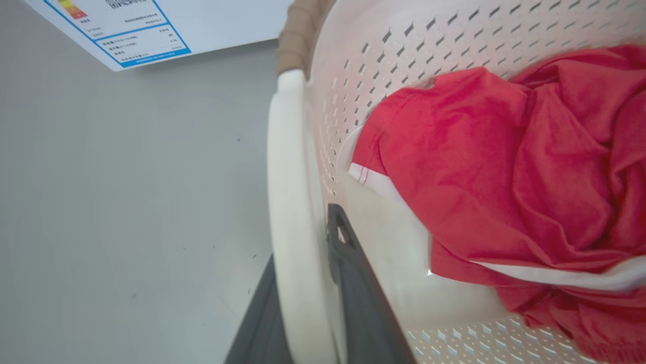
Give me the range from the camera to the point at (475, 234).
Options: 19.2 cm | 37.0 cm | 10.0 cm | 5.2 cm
19.2 cm
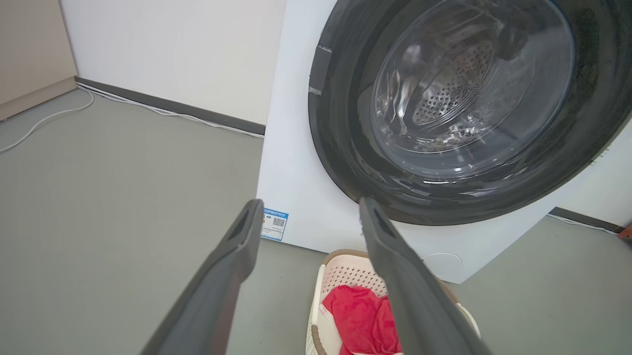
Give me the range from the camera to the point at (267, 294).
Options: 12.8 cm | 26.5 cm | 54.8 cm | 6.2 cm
54.8 cm
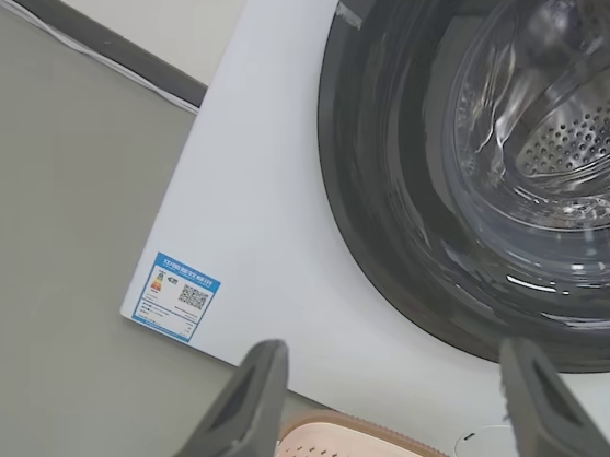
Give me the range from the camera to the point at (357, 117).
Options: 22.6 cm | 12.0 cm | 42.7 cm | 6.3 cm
42.7 cm
